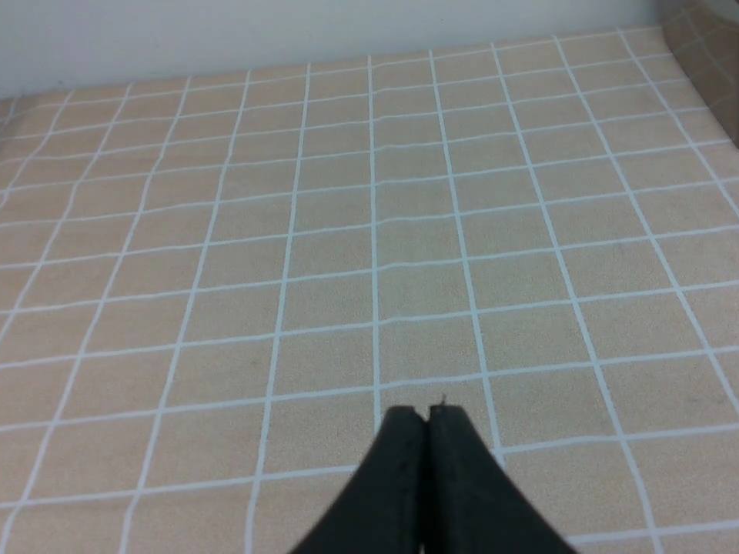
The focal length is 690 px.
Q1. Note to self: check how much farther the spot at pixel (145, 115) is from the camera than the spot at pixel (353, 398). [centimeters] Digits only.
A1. 23.3

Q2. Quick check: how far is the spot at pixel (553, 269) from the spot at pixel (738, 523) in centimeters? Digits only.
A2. 14.6

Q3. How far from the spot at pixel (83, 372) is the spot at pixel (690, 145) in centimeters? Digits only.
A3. 35.6

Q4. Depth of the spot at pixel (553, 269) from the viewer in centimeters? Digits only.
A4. 34.4

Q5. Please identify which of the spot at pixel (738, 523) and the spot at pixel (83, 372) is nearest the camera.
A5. spot at pixel (738, 523)

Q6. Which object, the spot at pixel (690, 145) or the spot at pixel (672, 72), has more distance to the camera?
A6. spot at pixel (672, 72)

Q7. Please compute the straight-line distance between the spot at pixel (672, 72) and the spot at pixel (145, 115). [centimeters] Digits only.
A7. 38.2

